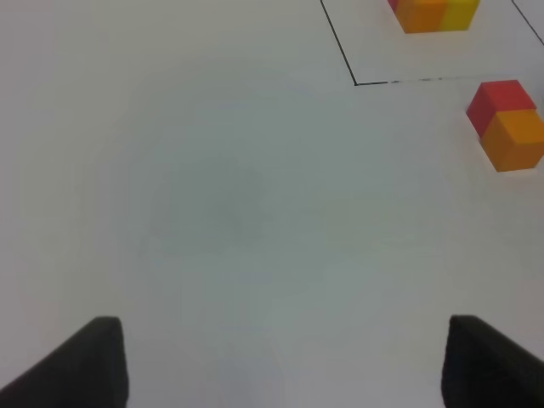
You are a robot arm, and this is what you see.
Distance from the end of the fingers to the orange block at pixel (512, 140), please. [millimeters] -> About 395mm
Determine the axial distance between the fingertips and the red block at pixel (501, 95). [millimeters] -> About 384mm
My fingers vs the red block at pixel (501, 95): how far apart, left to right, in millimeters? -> 209mm to the right
